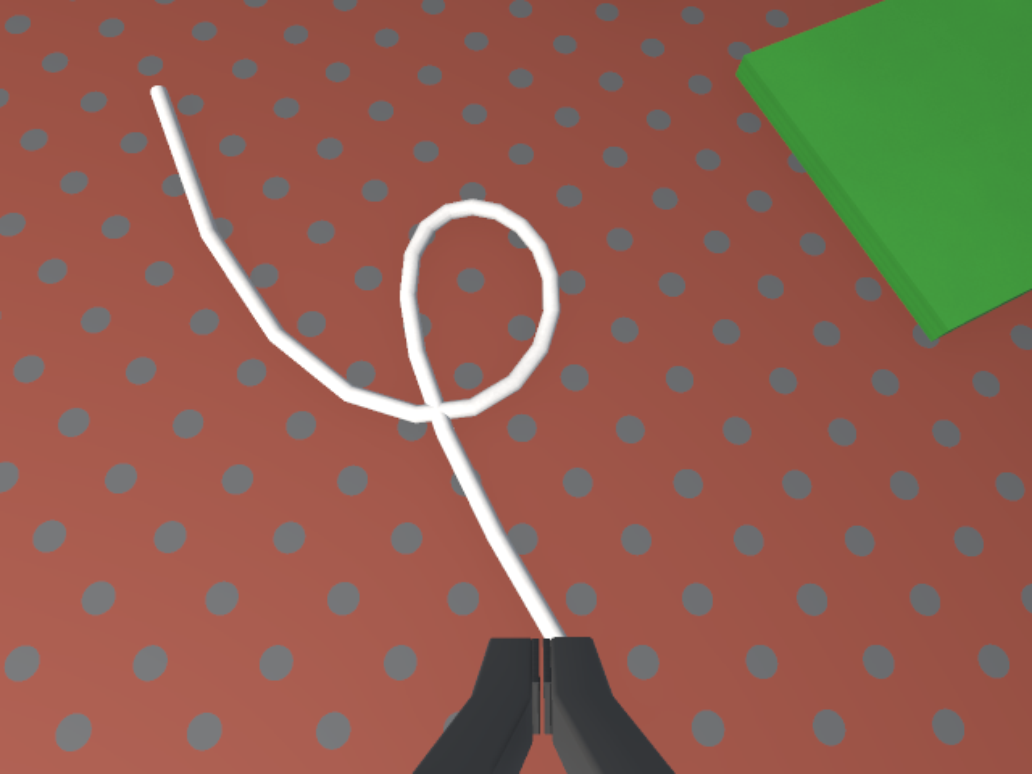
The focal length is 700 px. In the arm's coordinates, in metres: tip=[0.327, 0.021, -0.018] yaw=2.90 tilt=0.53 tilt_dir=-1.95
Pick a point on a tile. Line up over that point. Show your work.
Tile: at (918, 144)
Going straight down, the gripper lands at: (533, 657)
Error right in the image ≈ 0.109 m
Error up in the image ≈ 0.133 m
Image right, in the arm's axes = (cos(yaw), sin(yaw)) = (cos(2.90), sin(2.90)) = (-0.971, 0.239)
Image up, in the arm's axes = (-sin(yaw), cos(yaw)) = (-0.239, -0.971)
Move = error right × image right + error up × image up = 0.109 × (-0.971, 0.239) + 0.133 × (-0.239, -0.971) = (-0.138, -0.103) m
New position = tip + move = (0.327, 0.021) + (-0.138, -0.103) = (0.189, -0.082) m
Distance to move = √((-0.138)² + (-0.103)²) = 0.172 m
Lined up before the move (within 0.02 m)? 0.172 ≥ 0.02, so no
